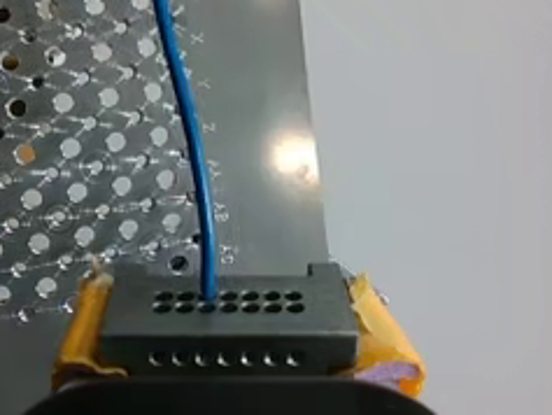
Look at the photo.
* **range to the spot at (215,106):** 31.7 centimeters
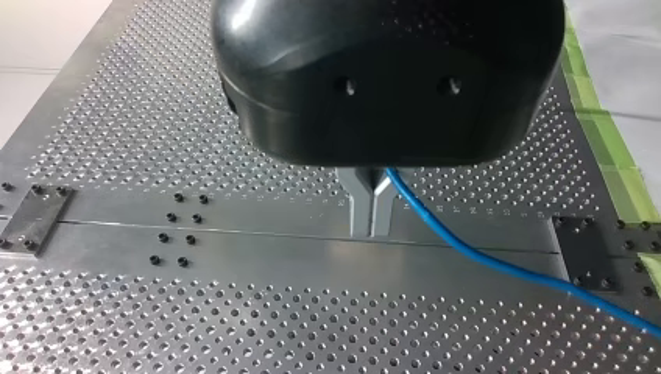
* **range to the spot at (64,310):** 48.0 centimeters
